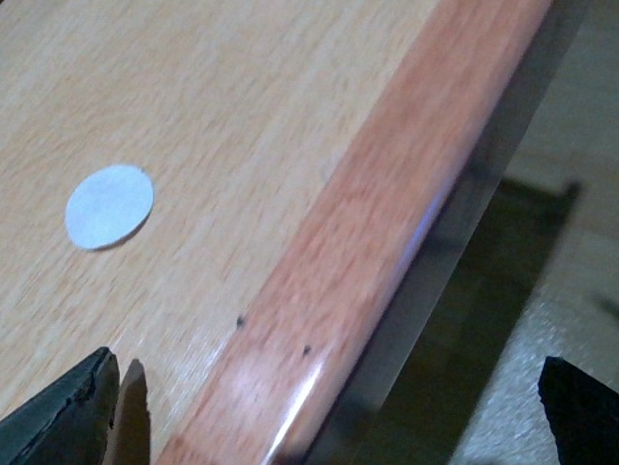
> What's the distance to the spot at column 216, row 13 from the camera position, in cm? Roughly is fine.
15
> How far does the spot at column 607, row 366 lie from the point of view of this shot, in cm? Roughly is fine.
71
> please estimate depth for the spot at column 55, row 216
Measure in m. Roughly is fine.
0.13
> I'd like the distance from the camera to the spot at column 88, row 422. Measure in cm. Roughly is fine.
8
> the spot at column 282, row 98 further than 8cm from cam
yes
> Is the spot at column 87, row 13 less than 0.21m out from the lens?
yes
